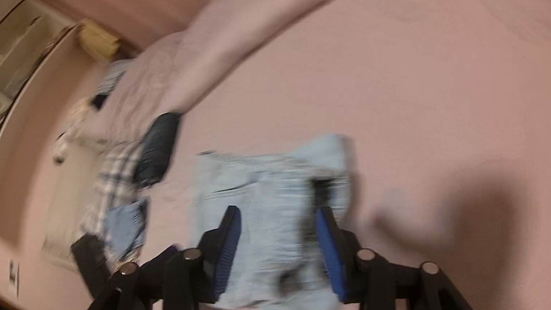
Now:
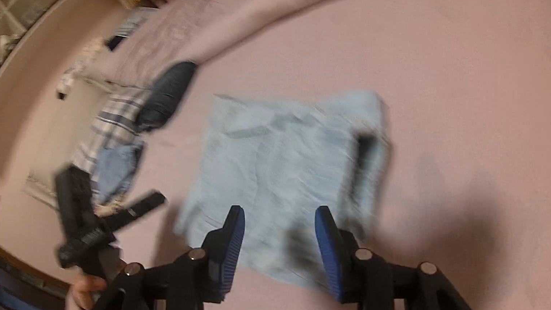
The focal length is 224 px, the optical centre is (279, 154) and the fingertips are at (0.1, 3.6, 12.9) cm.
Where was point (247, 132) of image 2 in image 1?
[228, 190]
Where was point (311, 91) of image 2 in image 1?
[284, 134]
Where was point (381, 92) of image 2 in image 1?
[346, 126]
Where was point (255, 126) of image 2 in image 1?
[234, 186]
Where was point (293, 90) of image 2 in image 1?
[268, 135]
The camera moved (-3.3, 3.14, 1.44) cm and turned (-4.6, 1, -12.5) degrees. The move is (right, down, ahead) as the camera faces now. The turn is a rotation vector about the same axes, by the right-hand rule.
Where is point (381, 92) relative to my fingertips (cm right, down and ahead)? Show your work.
Same point in image 1: (346, 126)
Lens distortion: too large to triangulate
Depth ≈ 20.4 cm
Right of the camera ≈ 10.4 cm
Down from the camera ≈ -6.3 cm
From the fingertips = (right, down, depth) - fingertips = (10.4, -6.3, 20.4) - (0.1, 3.6, 12.9) = (10.3, -9.9, 7.5) cm
Between the fingers? no
